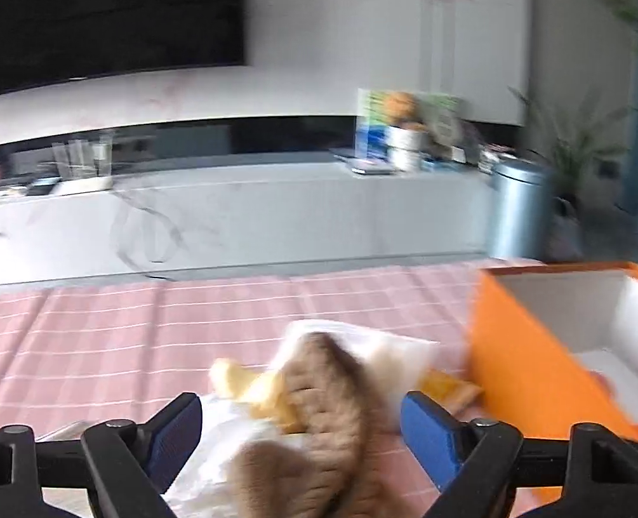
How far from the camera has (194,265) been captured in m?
1.576

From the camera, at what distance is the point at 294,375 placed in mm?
344

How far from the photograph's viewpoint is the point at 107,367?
442 millimetres

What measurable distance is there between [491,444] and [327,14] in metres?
1.745

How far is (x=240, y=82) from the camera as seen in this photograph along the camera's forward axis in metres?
1.608

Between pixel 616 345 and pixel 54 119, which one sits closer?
pixel 616 345

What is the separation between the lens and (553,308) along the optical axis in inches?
16.80

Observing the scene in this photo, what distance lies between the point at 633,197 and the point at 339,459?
2.564m

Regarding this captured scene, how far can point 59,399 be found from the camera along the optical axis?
0.389m

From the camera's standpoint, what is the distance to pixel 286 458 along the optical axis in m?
0.248

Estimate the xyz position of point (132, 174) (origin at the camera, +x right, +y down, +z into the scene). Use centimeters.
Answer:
(-65.8, -30.8, 157.6)

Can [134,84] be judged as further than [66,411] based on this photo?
Yes

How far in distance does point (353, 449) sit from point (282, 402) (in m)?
0.078

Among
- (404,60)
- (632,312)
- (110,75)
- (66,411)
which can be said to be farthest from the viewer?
(404,60)

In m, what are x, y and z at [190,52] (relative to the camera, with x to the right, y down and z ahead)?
(-0.424, -0.699, 1.443)

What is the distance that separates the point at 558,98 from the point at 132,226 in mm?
1852

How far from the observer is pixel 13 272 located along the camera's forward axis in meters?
1.436

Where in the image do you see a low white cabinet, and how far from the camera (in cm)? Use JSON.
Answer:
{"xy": [235, 221], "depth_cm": 155.1}

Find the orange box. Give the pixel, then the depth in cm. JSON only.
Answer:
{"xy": [527, 373], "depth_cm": 30.8}
